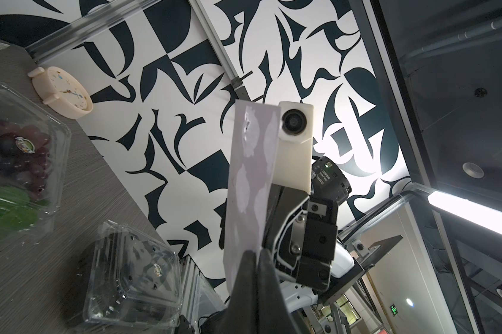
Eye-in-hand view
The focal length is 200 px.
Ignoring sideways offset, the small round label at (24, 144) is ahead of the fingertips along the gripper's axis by 19.2 cm.
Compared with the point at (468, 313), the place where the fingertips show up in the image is higher.
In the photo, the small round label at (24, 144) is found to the left of the gripper.
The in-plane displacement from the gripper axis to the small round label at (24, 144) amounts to 32.2 cm to the left and 3.3 cm down.
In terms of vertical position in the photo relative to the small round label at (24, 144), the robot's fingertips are further down.
